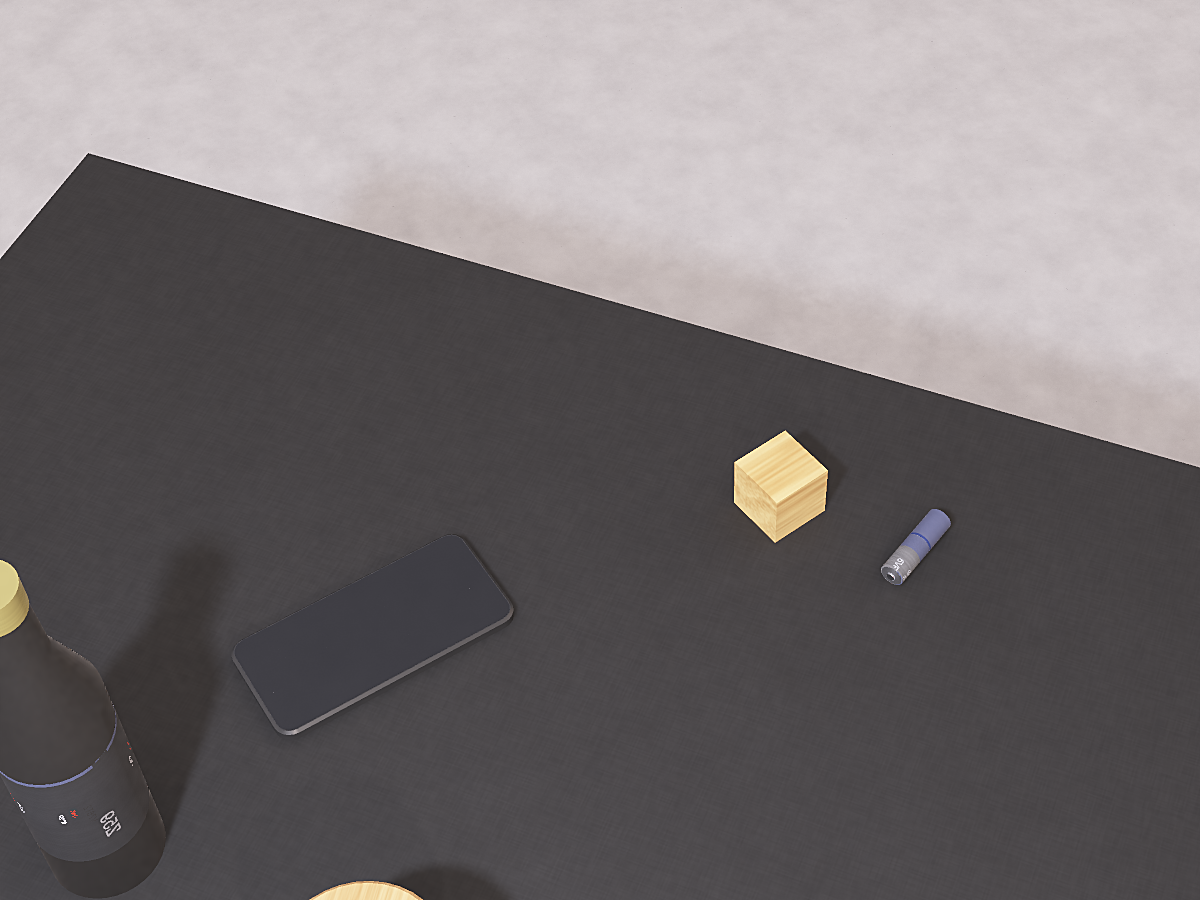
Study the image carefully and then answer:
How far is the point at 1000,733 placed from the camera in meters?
1.06

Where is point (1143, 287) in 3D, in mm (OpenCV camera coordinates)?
(679, -203, 2514)

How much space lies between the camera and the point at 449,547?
1.14m

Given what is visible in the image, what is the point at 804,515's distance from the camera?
1144mm

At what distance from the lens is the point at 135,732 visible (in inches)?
42.53

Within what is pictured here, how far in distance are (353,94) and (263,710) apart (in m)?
1.84

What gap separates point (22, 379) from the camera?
4.080 ft

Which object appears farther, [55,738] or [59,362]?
[59,362]

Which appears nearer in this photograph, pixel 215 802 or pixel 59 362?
pixel 215 802

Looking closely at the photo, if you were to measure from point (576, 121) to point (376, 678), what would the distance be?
1.76 meters

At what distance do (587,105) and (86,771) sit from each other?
194.8 cm

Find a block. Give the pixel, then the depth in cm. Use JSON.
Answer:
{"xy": [780, 486], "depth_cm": 112.1}

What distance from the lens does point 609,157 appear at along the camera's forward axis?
270.1cm

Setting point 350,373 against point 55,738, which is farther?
point 350,373

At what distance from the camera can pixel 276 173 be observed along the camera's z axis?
2.71m

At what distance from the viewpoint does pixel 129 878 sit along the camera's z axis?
101.4cm

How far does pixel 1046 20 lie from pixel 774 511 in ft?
6.27

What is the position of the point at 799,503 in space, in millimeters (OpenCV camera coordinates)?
(112, 30, 1131)
